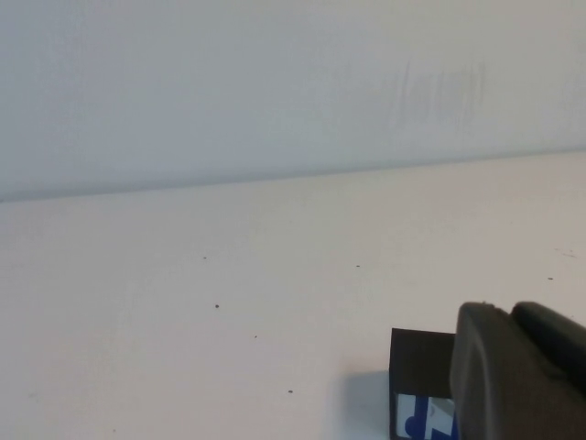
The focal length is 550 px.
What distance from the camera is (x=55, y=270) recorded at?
1.788ft

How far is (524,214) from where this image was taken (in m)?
0.65

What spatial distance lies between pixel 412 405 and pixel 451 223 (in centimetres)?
34.9

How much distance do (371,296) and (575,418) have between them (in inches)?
17.00

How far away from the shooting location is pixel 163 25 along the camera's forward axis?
62.7cm

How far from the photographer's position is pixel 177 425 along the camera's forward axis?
0.35m

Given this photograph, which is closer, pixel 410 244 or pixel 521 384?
pixel 521 384

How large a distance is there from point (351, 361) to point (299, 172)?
39.8cm

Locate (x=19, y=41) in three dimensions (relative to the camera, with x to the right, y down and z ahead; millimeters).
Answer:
(-292, -201, 602)

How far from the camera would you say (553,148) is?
84.0 centimetres

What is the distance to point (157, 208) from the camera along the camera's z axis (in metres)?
0.69

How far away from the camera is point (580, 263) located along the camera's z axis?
537mm

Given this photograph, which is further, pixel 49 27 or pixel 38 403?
pixel 49 27

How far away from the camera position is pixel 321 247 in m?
0.59

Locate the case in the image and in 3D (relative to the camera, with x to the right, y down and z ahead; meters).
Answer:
[419,385], at (0.076, 0.093, 0.326)

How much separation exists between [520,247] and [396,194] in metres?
0.19

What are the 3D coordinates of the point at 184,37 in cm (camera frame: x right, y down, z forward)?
(-12.1, -21.9, 63.9)
